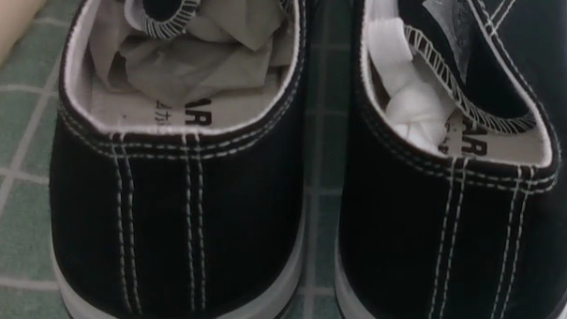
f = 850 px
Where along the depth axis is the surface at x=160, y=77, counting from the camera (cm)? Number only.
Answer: 25.3
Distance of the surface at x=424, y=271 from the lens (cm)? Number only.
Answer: 19.6
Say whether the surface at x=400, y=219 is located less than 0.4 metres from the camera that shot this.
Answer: Yep
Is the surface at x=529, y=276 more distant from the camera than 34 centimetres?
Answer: Nope
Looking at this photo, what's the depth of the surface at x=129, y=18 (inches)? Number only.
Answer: 9.3
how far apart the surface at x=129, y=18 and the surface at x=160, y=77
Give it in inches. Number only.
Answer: 0.9
